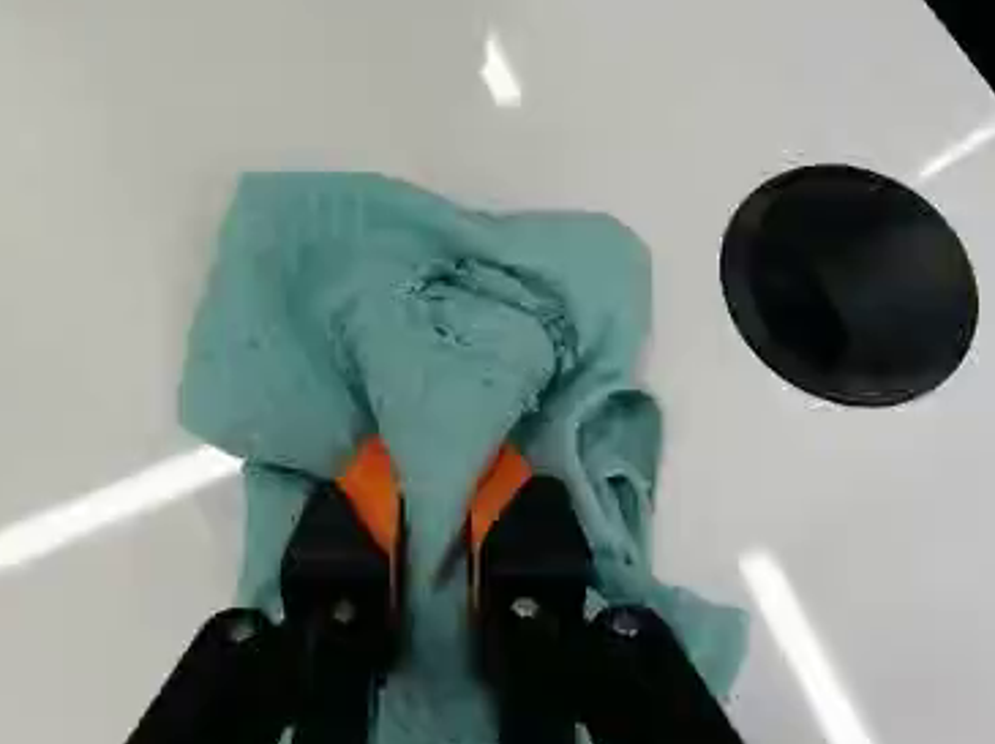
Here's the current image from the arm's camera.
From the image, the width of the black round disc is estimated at 91mm.
